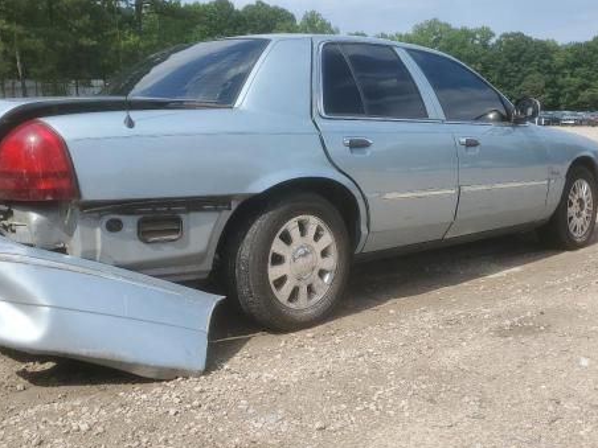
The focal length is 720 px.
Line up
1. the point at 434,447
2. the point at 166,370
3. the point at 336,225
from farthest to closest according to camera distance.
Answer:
the point at 336,225 → the point at 166,370 → the point at 434,447

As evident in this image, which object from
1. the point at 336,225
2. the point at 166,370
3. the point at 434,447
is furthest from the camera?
the point at 336,225

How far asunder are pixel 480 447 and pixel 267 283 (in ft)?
4.58

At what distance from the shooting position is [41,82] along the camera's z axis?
32472 mm

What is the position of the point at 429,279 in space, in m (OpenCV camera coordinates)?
(0.90, 0.39, 5.02)

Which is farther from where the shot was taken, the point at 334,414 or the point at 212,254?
the point at 212,254

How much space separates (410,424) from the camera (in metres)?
2.65

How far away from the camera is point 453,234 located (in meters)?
4.72

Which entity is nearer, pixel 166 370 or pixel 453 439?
pixel 453 439

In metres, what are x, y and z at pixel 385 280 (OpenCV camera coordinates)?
(0.60, 0.39, 5.00)

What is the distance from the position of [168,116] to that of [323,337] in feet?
4.38

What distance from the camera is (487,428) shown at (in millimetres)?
2614

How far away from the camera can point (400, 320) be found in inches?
155

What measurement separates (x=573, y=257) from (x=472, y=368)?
2.87 metres

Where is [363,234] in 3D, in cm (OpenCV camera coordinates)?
(36, 6, 406)

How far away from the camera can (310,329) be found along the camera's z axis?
377 centimetres

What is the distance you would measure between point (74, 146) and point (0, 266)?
55cm

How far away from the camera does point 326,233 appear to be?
3804 mm

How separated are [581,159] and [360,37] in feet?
8.13

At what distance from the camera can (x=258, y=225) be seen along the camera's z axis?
11.4ft

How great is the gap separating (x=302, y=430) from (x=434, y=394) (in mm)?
620

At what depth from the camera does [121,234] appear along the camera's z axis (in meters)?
3.04

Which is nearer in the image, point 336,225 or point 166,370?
point 166,370
